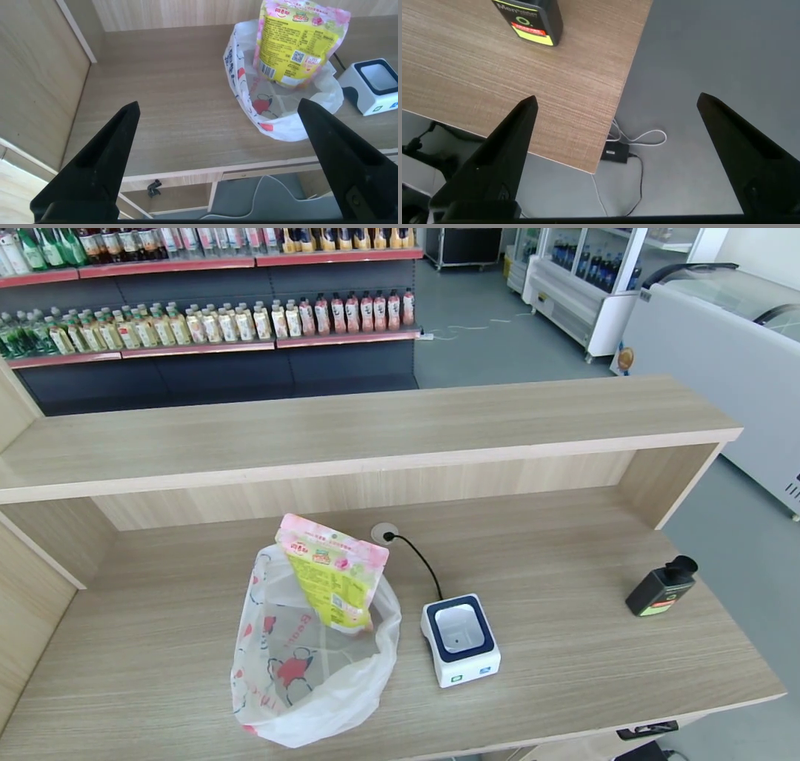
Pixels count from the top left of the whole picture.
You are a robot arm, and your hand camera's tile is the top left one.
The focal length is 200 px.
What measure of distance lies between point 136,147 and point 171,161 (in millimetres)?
77

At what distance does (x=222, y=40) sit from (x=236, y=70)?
224 mm

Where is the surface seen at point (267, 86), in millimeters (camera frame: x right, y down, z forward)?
(159, -73, 499)

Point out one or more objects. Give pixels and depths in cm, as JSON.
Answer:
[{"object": "bag", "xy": [273, 106], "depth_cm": 46.7}, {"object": "pouch", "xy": [298, 40], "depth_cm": 41.8}]

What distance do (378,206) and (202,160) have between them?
1.090 feet

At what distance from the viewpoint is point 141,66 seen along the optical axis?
536 millimetres

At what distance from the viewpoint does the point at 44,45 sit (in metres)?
0.363

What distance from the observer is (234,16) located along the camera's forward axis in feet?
2.072

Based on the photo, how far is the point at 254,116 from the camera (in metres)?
0.370

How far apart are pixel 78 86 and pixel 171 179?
0.301 m

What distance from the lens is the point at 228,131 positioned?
1.413ft

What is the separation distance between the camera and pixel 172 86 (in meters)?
0.500

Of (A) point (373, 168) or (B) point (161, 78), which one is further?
(B) point (161, 78)

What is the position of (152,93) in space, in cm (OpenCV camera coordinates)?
(-11.5, -5.5, 48.5)

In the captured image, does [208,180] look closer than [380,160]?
No

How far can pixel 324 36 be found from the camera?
0.395 metres

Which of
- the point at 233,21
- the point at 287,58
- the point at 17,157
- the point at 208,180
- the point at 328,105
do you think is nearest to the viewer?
the point at 17,157

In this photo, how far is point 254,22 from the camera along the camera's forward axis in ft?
1.510
